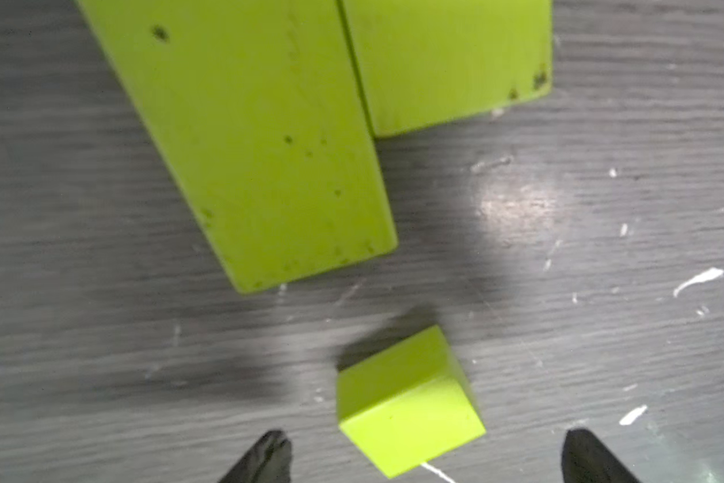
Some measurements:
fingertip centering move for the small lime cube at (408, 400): 0.3cm left; 1.6cm up.
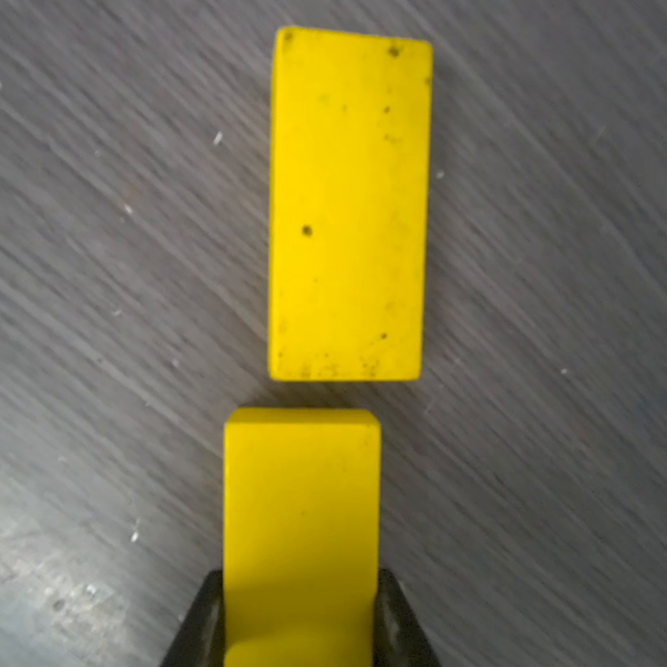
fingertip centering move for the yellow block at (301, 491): 0.2cm left; 2.9cm up.
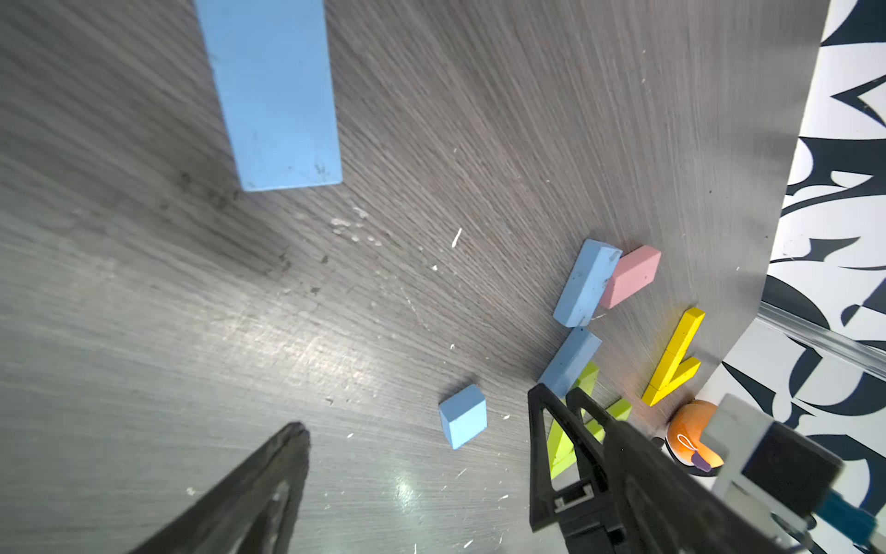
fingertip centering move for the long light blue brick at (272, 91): 4.8cm left; 9.0cm up.
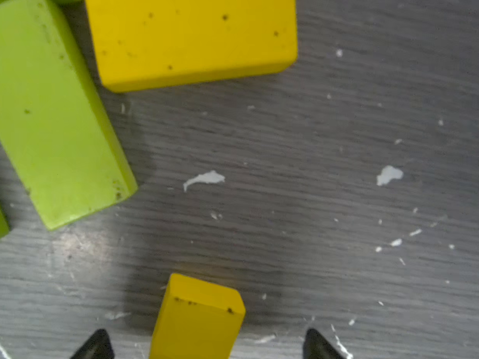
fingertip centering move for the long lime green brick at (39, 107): 5.3cm left; 7.4cm up.
